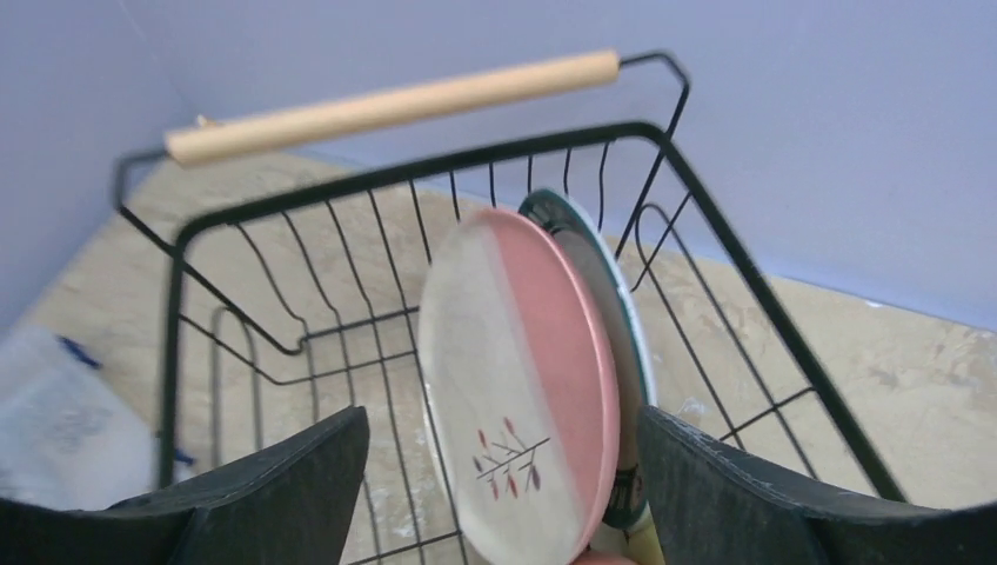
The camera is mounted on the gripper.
### Could the gripper sweep through the whole left half of the photo and hit the part of the dish rack seen at (306, 338)?
yes

### For the longest reach from an image edge to the dish rack seen at (306, 338), should the arm enter from the right or left edge?
right

